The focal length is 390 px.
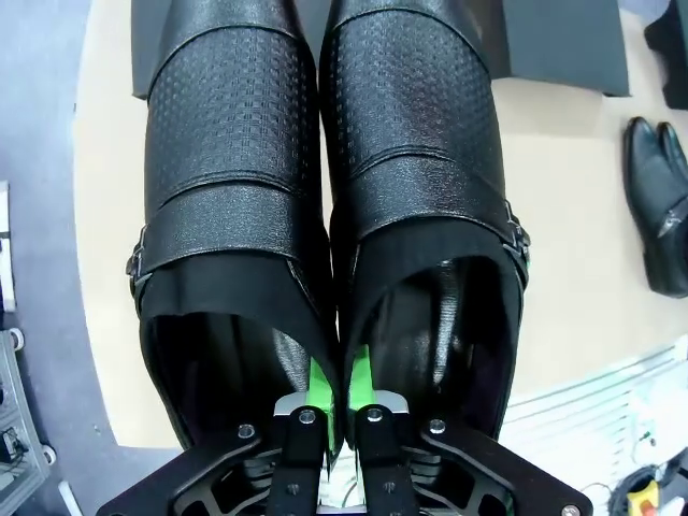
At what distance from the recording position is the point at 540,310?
17.44 inches

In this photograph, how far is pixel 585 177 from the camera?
451mm

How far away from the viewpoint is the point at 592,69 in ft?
1.241

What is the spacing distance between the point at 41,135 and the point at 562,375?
1.772 m

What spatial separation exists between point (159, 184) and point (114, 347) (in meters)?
0.344

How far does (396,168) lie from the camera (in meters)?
0.124

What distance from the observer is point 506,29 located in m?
0.354

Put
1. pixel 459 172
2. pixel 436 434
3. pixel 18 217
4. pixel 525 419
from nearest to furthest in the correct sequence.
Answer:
pixel 436 434
pixel 459 172
pixel 525 419
pixel 18 217

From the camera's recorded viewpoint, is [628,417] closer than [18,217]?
Yes

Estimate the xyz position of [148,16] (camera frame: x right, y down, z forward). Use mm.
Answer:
(-199, -253, 306)

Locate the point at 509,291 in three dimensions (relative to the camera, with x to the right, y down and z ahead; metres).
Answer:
(0.054, 0.009, 0.118)

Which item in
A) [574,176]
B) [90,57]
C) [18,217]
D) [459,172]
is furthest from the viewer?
[18,217]

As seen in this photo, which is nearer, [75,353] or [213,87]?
[213,87]

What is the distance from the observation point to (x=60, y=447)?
46.66 inches

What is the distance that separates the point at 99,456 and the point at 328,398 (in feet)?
5.412

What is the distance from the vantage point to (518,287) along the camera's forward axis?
119 millimetres

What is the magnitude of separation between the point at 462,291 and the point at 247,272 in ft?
0.255

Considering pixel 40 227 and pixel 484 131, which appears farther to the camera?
pixel 40 227

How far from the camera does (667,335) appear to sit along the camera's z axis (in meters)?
0.480

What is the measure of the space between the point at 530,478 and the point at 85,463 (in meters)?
1.764

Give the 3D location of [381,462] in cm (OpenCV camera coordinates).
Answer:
(0.9, 4.9, 8.7)

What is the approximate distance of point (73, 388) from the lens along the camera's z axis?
1.199 metres

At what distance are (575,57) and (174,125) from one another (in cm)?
47.1
